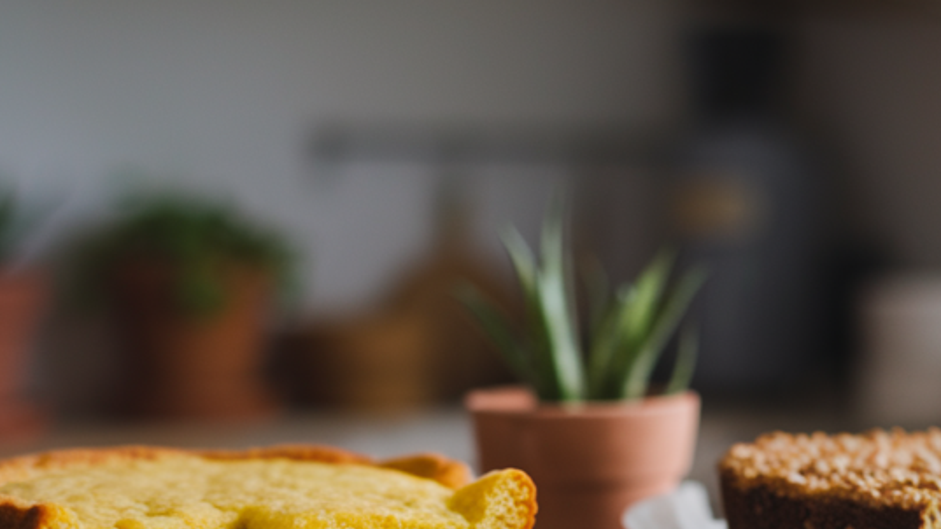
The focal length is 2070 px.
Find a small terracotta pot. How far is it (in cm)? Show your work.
Pixel: (586, 461)
Edges: (477, 456), (691, 465)
Apparent span = sqrt((691 - 477)**2 + (465 - 456)**2) = 214 px
Physical span ~ 9.9 cm
Distance = focal length * physical span / apparent span = 2070 * 9.9 / 214 = 95.8 cm
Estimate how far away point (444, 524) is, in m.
0.746
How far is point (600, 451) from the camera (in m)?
0.949
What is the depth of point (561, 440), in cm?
94.5
